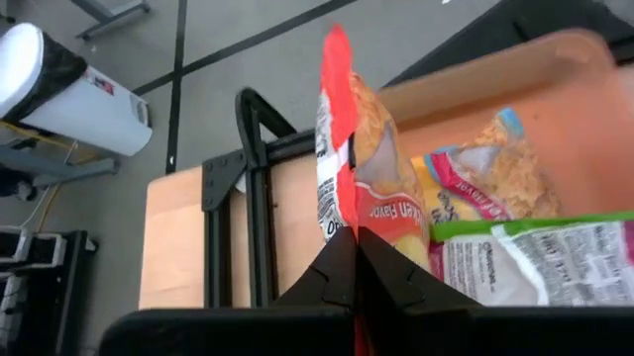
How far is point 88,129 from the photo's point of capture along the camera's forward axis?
1620 millimetres

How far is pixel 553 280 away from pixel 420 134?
6.08 inches

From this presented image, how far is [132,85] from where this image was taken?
2.053 meters

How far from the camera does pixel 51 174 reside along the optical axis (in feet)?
6.258

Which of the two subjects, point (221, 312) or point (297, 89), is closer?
point (221, 312)

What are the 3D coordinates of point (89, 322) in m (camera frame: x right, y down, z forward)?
(-1.164, 0.719, 1.606)

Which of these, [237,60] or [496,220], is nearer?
[496,220]

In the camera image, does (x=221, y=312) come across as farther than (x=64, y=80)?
No

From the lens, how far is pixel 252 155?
338 millimetres

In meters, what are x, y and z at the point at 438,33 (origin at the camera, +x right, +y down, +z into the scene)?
(0.476, -0.594, 1.277)

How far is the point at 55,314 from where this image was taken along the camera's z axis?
1458 mm

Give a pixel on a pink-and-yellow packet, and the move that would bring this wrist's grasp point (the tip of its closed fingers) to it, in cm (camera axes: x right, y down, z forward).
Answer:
(482, 178), offset (9.9, -2.1, 10.3)

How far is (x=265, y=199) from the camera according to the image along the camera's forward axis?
13.21 inches

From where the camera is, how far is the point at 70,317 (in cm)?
148.9

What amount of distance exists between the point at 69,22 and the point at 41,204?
1.469 m

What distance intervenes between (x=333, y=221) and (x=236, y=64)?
1774 mm

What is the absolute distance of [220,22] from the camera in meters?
1.858

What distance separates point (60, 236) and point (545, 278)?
1985 millimetres
